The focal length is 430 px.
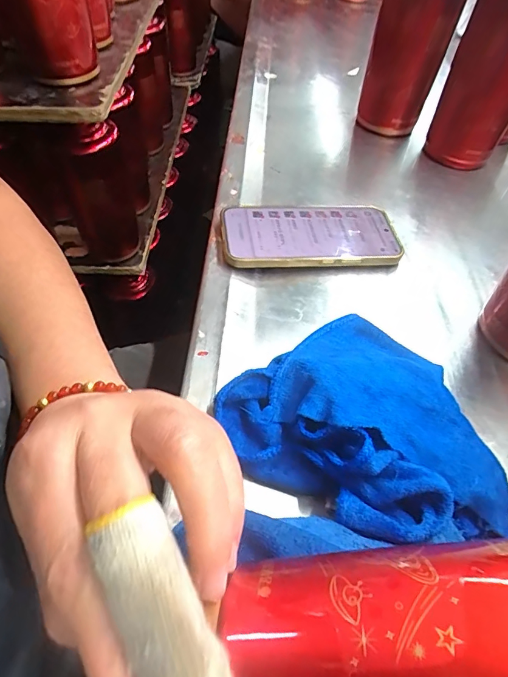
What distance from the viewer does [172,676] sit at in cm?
11.2

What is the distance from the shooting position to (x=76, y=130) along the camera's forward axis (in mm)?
477

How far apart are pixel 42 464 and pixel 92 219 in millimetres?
473

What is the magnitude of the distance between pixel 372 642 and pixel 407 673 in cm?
1.1

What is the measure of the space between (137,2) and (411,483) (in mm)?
730

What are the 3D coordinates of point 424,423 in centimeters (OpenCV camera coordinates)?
(9.7, 4.9, 24.5)

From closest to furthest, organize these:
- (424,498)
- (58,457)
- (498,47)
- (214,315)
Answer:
(58,457) < (424,498) < (214,315) < (498,47)

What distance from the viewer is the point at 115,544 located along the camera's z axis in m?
0.123

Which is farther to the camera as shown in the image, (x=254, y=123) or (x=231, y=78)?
(x=231, y=78)

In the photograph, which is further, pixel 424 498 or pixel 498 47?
pixel 498 47

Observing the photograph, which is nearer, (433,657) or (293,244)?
(433,657)

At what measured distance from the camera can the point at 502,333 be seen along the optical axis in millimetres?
317

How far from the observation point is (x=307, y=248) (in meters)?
0.372

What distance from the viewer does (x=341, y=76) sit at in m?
0.646

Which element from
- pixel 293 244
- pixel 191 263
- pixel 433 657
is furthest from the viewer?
pixel 191 263

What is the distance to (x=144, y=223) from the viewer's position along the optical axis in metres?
0.650

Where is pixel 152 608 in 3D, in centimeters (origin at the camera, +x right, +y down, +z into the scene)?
(-2.8, 7.4, 11.7)

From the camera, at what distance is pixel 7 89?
461 mm

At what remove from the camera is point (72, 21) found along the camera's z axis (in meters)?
0.411

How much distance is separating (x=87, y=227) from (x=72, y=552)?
1.672 ft

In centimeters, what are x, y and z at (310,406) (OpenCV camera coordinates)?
(3.3, 3.9, 24.9)

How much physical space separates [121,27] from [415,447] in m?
0.612

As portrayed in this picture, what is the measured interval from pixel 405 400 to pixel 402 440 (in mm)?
24
